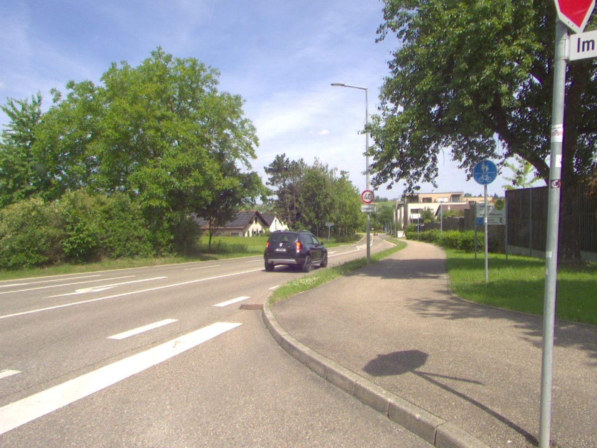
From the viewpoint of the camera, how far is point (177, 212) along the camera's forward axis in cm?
2306

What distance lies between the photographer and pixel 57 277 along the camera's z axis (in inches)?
556

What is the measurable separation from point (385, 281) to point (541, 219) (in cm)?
1302

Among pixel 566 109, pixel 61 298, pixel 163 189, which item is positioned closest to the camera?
pixel 566 109

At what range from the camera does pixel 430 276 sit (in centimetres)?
1255

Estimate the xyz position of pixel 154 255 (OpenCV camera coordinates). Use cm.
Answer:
(-773, 161, 2233)

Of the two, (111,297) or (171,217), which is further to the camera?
(171,217)

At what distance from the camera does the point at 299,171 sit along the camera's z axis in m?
72.8

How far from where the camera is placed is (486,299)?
7.49m

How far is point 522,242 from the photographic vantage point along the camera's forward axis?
2263 centimetres

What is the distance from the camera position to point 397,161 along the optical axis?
13.4m

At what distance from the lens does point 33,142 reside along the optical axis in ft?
82.2

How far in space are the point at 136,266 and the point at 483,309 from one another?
16.5m

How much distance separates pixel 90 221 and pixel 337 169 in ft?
194

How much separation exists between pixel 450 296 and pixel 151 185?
1686 centimetres

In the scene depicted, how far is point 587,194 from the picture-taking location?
1594 centimetres

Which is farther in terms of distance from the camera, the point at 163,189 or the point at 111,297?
the point at 163,189

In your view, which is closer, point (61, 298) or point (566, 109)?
point (566, 109)

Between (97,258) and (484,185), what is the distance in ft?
53.5

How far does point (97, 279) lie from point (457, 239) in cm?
2344

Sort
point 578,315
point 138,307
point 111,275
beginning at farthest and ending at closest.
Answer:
point 111,275, point 138,307, point 578,315

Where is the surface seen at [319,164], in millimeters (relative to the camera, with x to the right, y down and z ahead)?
(3702, -9978, 72611)

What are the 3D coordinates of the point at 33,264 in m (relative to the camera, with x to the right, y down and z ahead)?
(-9.86, 1.43, 15.44)
